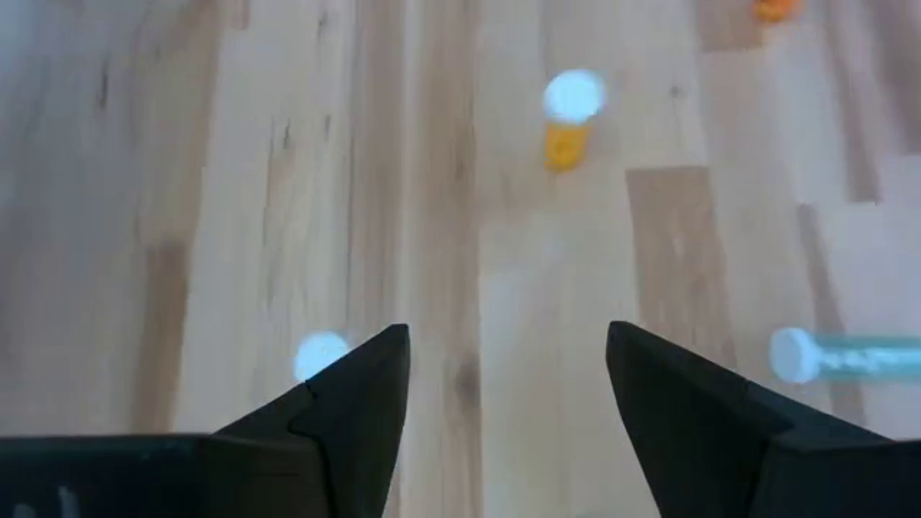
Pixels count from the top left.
How broad is the white cap near (573, 94)?
28 millimetres
